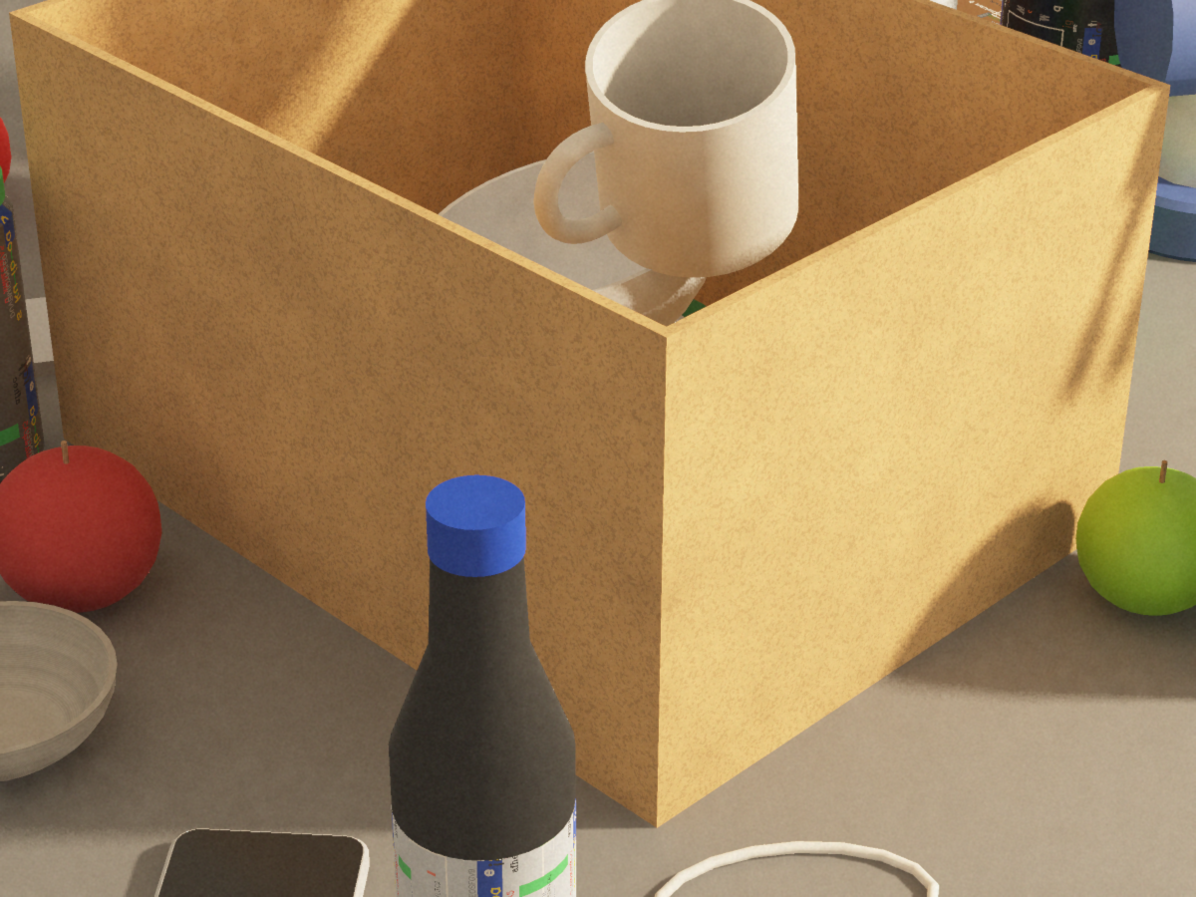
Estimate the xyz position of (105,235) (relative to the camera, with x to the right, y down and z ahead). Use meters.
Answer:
(-0.218, -0.094, 1.127)

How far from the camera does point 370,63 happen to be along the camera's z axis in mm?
1273

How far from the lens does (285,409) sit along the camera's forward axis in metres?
1.073

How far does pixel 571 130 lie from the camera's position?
1.332 meters

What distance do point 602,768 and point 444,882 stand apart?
0.651 ft

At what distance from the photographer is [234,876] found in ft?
3.133

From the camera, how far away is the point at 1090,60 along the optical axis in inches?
42.28

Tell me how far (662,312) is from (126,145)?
0.240 metres

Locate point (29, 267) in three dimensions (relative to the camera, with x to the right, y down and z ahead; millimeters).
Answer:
(-308, -98, 1378)

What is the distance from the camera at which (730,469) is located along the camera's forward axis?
3.058ft

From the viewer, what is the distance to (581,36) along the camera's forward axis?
1299 millimetres

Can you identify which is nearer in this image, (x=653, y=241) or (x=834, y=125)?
(x=653, y=241)

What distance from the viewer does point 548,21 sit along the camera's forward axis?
1.313m

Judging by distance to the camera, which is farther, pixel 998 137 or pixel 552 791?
pixel 998 137

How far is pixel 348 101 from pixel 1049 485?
407mm

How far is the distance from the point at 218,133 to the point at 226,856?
29.0 cm

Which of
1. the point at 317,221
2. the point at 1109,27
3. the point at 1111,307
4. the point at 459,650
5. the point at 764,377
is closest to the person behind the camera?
the point at 459,650
